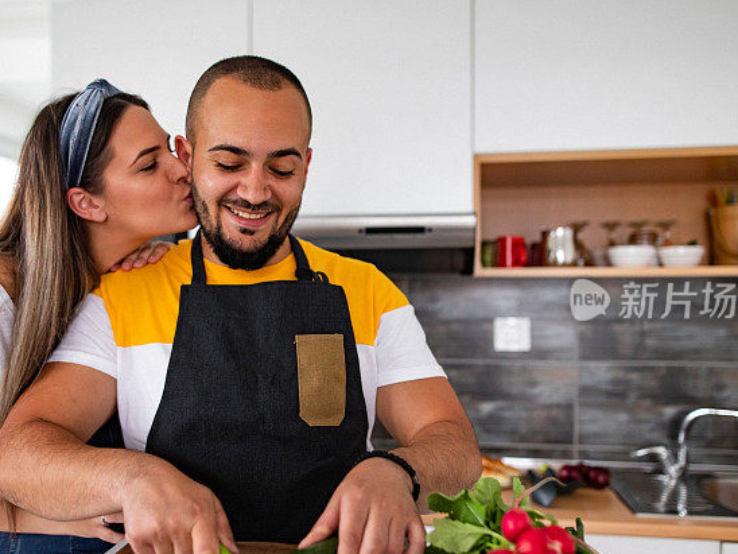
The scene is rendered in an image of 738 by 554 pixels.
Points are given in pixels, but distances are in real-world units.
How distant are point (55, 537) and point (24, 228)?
58 cm

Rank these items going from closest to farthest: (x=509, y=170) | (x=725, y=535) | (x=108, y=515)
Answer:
1. (x=108, y=515)
2. (x=725, y=535)
3. (x=509, y=170)

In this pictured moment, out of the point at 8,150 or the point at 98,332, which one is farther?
the point at 8,150

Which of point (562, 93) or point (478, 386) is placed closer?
point (562, 93)

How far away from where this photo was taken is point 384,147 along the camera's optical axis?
2.36 meters

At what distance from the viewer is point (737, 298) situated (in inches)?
106

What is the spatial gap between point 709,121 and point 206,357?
177 centimetres

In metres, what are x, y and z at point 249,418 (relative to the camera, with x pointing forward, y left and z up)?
(1.22, 0.20, -0.24)

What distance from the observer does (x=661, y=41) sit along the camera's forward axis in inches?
90.2

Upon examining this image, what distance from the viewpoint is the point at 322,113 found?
237 cm

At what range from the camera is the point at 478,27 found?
2.34 m

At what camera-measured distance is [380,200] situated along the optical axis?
2354 millimetres

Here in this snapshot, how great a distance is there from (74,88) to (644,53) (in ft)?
6.03

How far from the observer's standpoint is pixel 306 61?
93.7 inches

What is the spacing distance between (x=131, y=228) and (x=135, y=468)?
619 millimetres

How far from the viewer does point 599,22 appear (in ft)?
7.57

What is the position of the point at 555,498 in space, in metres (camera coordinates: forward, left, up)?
(2.30, -0.58, -0.69)

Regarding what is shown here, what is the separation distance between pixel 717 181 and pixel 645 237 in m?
0.45

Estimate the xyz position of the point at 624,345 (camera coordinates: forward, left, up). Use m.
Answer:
(2.74, -0.94, -0.25)

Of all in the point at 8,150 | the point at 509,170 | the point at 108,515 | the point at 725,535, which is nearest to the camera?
the point at 108,515

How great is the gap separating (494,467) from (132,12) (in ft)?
6.34

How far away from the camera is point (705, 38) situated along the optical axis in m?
2.28
